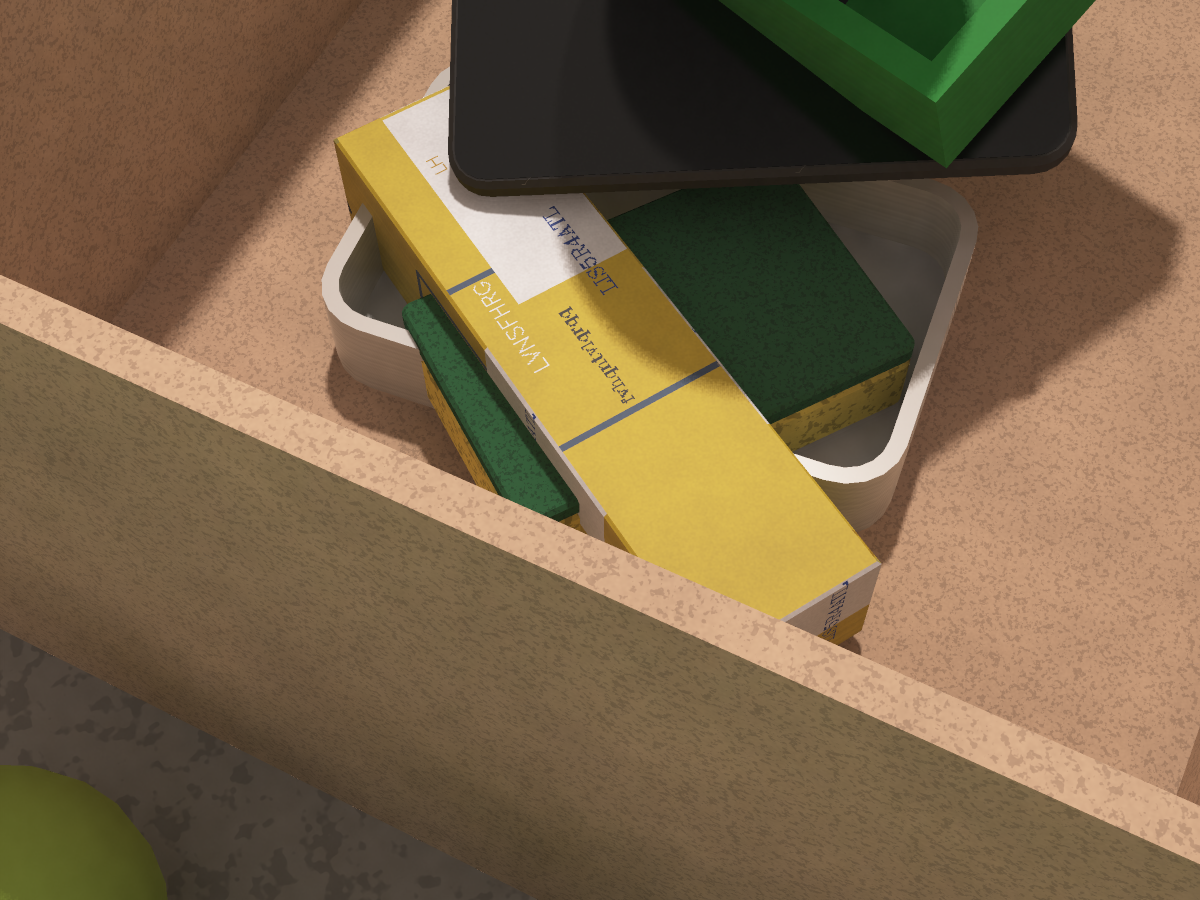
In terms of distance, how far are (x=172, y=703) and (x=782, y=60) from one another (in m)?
0.205

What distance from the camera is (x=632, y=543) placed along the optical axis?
360mm

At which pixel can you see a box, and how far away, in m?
(609, 380), 0.381 m

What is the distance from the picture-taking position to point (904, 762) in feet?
0.691

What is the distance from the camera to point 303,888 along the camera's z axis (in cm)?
36.5

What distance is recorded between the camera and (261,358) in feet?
1.416

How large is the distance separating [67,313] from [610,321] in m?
0.172

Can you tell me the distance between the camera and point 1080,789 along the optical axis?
0.653ft

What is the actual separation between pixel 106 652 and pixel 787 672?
20.7 centimetres

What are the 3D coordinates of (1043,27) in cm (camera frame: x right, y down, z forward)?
(9.8, -9.4, 37.1)

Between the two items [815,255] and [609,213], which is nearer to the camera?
[815,255]

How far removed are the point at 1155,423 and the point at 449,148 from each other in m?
0.188

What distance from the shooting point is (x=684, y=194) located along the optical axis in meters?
0.420

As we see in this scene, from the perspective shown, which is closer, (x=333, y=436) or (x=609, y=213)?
(x=333, y=436)

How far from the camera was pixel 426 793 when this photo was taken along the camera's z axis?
0.334 meters

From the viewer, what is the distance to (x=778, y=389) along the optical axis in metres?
0.391

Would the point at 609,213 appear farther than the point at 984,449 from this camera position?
Yes

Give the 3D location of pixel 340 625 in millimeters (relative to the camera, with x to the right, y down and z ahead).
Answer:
(-42, 29, 273)
